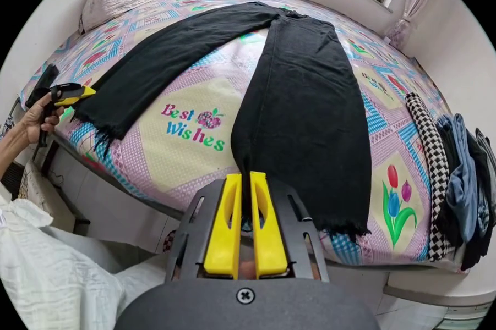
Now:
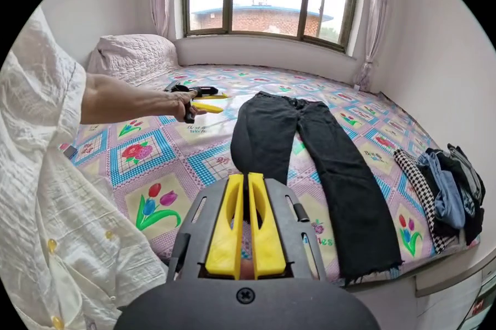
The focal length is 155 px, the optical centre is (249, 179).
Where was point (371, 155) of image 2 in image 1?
[370, 80]
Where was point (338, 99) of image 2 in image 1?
[355, 33]
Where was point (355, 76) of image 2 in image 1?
[387, 29]
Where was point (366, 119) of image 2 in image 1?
[383, 59]
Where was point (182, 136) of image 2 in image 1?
[135, 37]
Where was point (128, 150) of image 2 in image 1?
[90, 58]
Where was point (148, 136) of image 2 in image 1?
[111, 43]
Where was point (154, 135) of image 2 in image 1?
[116, 41]
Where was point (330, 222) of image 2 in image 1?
[237, 115]
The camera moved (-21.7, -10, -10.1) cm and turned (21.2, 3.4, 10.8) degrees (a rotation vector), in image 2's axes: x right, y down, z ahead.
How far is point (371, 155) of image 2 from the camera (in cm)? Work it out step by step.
Match in image 1: (370, 80)
Lens distortion: too large to triangulate
Estimated depth ≈ 49.1 cm
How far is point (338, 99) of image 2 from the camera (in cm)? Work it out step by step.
Match in image 1: (355, 33)
Lens distortion: too large to triangulate
Estimated depth ≈ 90.4 cm
